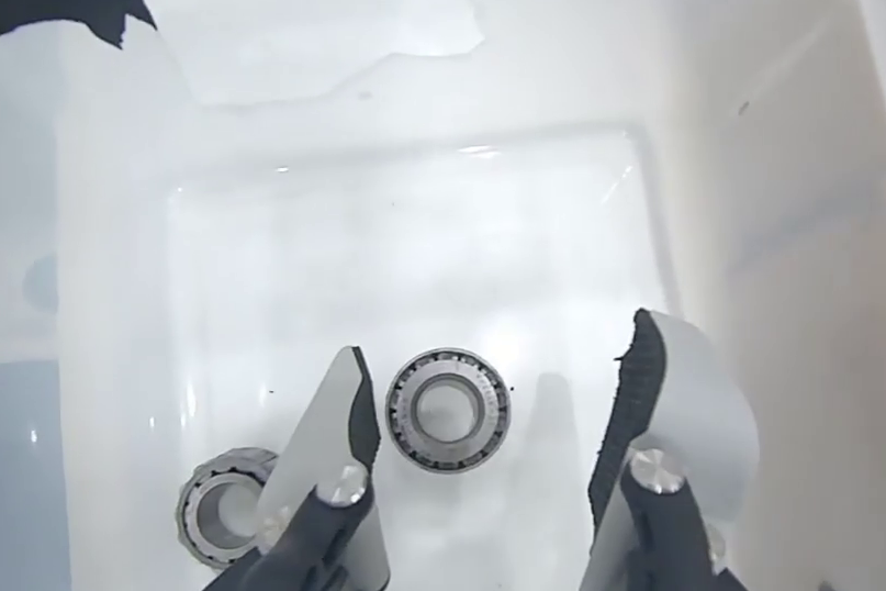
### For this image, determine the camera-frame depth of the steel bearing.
It's roughly 0.171 meters from the lens.

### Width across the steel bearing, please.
The steel bearing: about 0.039 meters.

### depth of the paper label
Roughly 0.114 meters.

